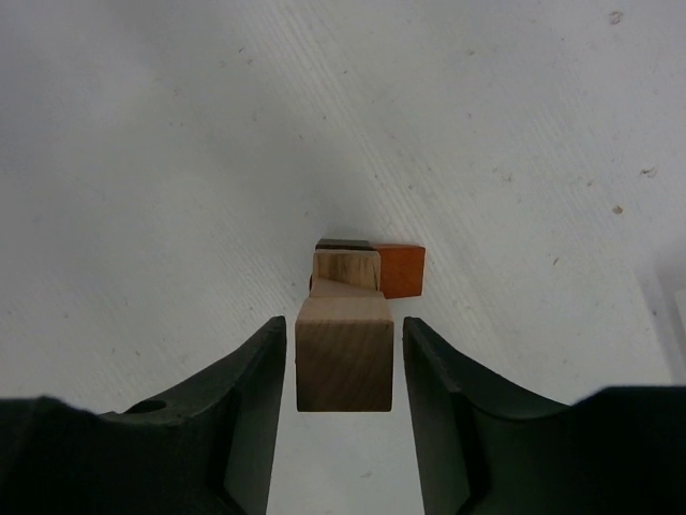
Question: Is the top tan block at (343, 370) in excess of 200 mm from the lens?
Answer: No.

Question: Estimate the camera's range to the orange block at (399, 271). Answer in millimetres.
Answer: The camera is 241 mm from the orange block at (399, 271).

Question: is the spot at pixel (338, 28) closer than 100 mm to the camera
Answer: No.

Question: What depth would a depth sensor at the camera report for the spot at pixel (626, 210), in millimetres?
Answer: About 249 mm.

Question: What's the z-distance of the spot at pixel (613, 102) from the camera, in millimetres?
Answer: Maybe 239 mm.

